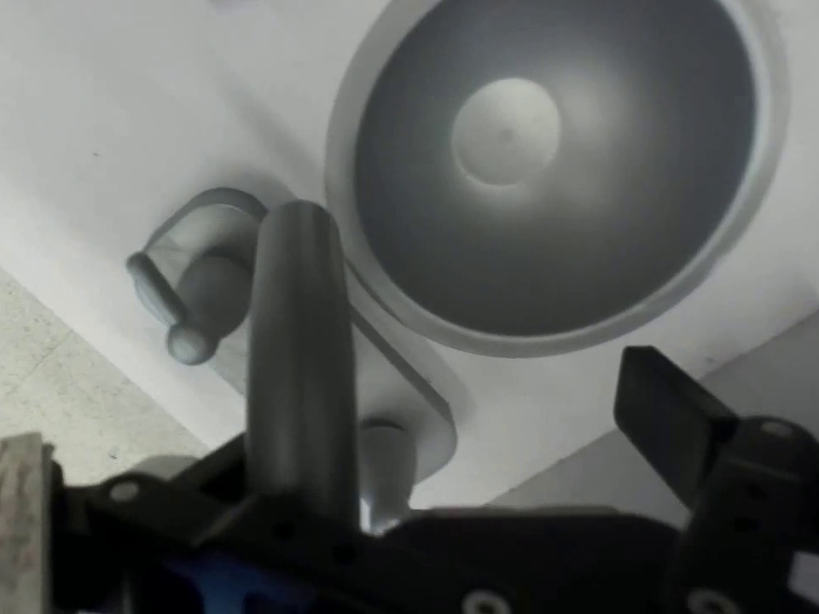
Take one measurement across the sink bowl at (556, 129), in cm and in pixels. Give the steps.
True span ≈ 16.6 cm
Edges: (326, 178), (770, 178)
Span in pixels = 770 − 326 = 444 px
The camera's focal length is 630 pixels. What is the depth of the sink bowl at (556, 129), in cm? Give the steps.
Depth = focal length × true span ÷ span in pixels = 630 × 16.6 ÷ 444 = 23.6 cm
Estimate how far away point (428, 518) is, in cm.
9.2
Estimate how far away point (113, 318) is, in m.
0.276
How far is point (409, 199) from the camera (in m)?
0.252
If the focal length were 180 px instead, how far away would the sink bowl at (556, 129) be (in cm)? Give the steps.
Depth = focal length × true span ÷ span in pixels = 180 × 16.6 ÷ 444 = 6.7 cm
